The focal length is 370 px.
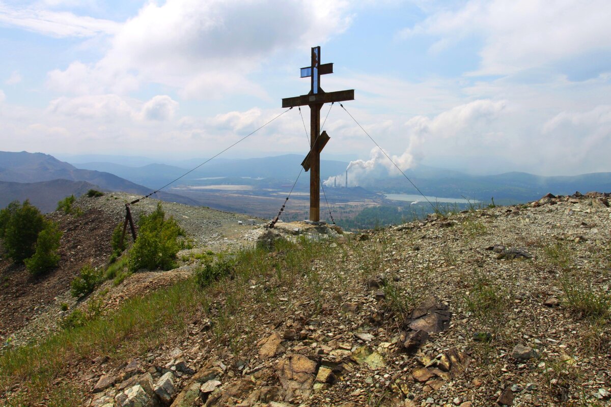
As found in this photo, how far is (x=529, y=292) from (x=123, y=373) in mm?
5443

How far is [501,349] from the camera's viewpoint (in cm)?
370

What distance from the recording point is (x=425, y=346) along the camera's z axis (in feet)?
13.1

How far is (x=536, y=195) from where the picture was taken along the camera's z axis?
76.9 metres

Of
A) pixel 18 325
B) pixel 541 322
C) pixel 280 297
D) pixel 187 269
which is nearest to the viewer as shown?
pixel 541 322

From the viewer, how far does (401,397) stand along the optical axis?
348cm

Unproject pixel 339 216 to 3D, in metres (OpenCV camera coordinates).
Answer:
(6.08, 2.42, 65.94)

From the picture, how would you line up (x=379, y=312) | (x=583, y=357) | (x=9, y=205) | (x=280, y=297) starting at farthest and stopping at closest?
(x=9, y=205)
(x=280, y=297)
(x=379, y=312)
(x=583, y=357)

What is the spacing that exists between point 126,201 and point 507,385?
25282mm

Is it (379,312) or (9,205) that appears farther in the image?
(9,205)

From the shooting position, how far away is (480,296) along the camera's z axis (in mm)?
4574

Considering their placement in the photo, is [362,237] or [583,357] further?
[362,237]

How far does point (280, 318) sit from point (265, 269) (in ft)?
6.80

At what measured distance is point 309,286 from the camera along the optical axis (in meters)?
6.08

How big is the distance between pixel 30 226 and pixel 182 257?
13.2 meters

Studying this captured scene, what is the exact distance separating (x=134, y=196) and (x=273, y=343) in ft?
82.3

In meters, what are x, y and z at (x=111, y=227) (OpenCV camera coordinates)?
(-10.74, 1.31, 20.30)

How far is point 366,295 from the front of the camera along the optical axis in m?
5.29

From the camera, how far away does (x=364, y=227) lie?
1030cm

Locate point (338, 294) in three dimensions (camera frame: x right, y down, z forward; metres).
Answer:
(0.50, 1.37, 5.49)

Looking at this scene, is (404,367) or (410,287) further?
(410,287)

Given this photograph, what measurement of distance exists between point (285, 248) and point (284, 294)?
2675mm

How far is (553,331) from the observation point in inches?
151
